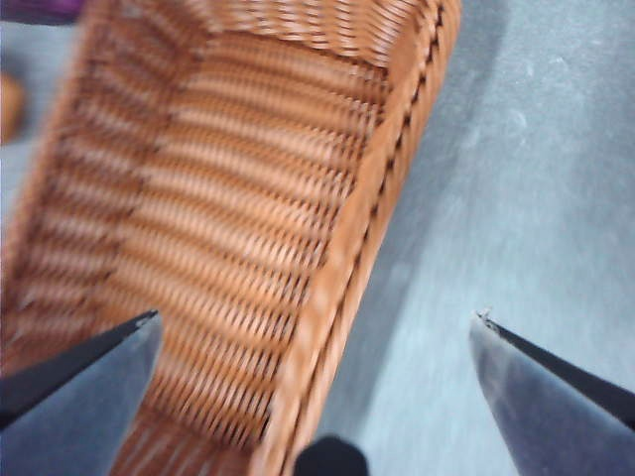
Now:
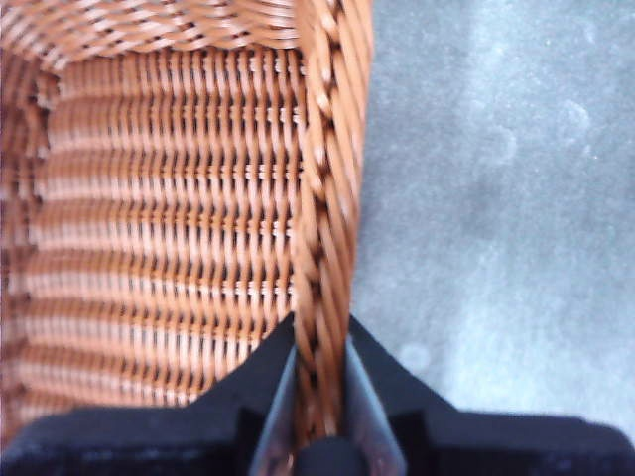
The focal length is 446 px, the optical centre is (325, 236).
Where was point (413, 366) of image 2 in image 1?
[400, 279]
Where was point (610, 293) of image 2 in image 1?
[532, 233]
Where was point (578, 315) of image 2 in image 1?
[511, 248]
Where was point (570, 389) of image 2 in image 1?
[502, 296]
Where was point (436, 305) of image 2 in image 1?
[419, 238]
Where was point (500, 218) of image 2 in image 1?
[465, 182]
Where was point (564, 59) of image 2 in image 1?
[512, 83]
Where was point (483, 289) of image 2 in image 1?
[451, 228]
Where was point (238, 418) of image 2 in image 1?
on the gripper
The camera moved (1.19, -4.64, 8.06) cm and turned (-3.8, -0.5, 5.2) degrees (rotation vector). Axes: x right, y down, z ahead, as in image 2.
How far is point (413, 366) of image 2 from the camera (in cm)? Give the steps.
Same point in image 1: (400, 279)
Lens distortion: small
With the camera's turn undone = (400, 279) rotated by (3.8, 0.5, -5.2) degrees = (406, 242)
Shift in y = 242 − 366 = -124 px
Pixels from centre = 242 − 236 = 6 px
Depth = (focal length × move down − pixels from centre × move ahead) ÷ shift = (446 × (-4.64) − 6 × 8.06) ÷ (-124) = (-2069.44 − 48.36) ÷ (-124) = -2117.8 ÷ (-124) = 17.1 cm
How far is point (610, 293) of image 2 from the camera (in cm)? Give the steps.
Same point in image 1: (532, 233)
Lens distortion: small
With the camera's turn undone = (532, 233) rotated by (3.8, 0.5, -5.2) degrees = (535, 184)
Shift in y = 184 − 293 = -109 px
Pixels from centre = 184 − 236 = -52 px
Depth = (focal length × move down − pixels from centre × move ahead) ÷ shift = (446 × (-4.64) − (-52) × 8.06) ÷ (-109) = (-2069.44 − (-419.12)) ÷ (-109) = -1650.32 ÷ (-109) = 15.1 cm
